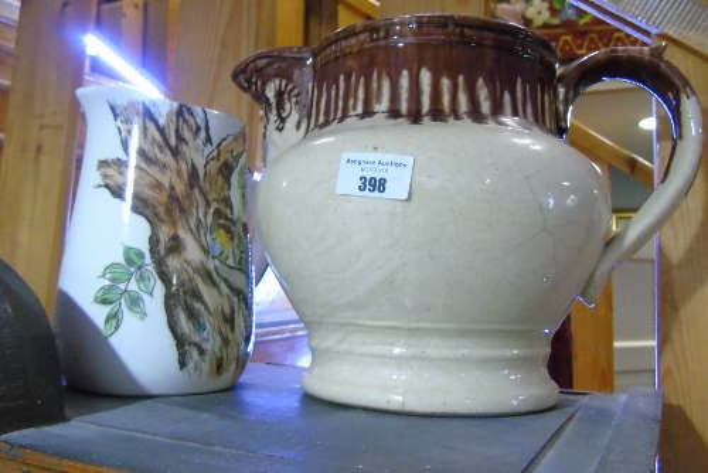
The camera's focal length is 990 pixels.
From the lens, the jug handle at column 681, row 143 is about 52.3 cm away.
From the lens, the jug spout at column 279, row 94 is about 56.6 cm away.
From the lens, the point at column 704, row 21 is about 60.8 cm away.
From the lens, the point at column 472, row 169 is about 46.9 cm away.
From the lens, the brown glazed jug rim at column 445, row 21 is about 50.2 cm away.
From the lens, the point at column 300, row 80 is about 55.9 cm away.
